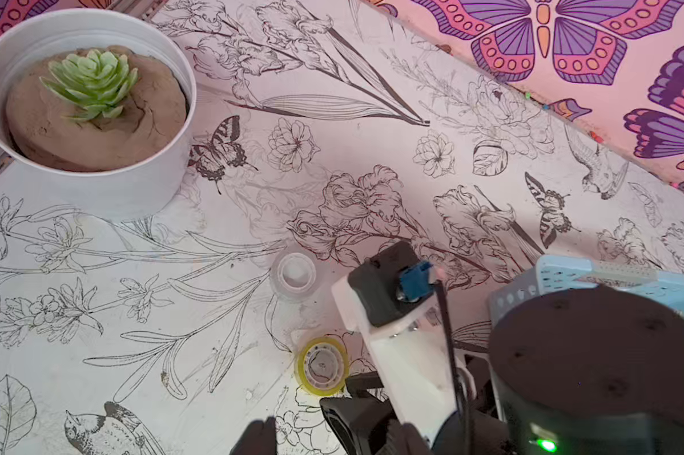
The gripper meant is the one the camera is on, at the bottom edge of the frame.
Is the blue basket located at x=560, y=273 positioned to the left or right of the gripper in this frame? Right.
Does the end effector have to travel left to line up with the small yellow tape roll located at x=320, y=366? Yes.
